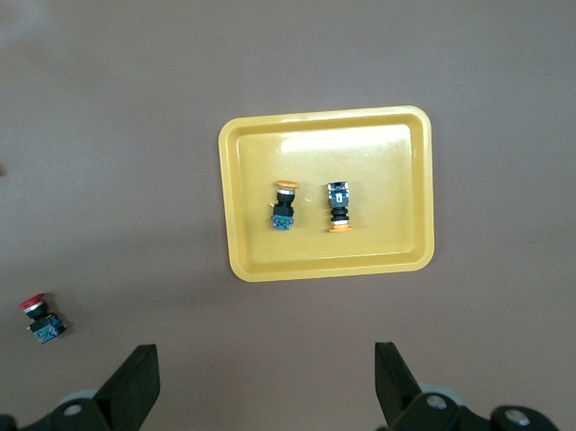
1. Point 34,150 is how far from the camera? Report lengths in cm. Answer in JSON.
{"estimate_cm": 61.3}
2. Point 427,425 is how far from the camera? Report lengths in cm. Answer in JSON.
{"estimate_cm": 9.3}
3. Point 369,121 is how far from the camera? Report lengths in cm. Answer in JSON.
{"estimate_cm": 58.5}
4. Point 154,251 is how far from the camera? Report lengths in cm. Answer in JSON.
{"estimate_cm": 62.9}
